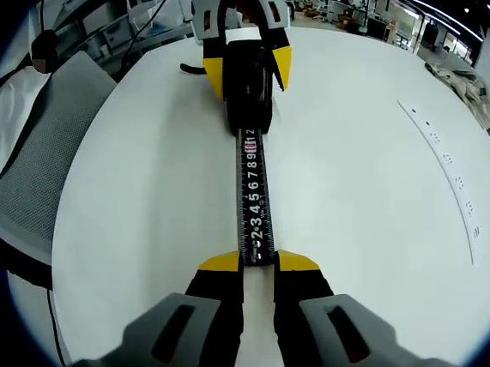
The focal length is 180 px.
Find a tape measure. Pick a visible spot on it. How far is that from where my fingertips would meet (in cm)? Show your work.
Where the fingertips would meet: at (266, 250), depth ≈ 12.5 cm
Tape measure: at (256, 243), depth ≈ 11.7 cm
Ahead = object depth − fingertip depth = 11.7 − 12.5 = -0.8 cm
Right of the fingertips ≈ -0.7 cm
Down from the fingertips ≈ -1.0 cm
Total distance = √(ahead² + right² + down²) = √((-0.8)² + (-0.7)² + (-1.0)²) = 1.5 cm
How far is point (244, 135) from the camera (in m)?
0.17
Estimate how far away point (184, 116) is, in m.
0.21
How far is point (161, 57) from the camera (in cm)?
36.8
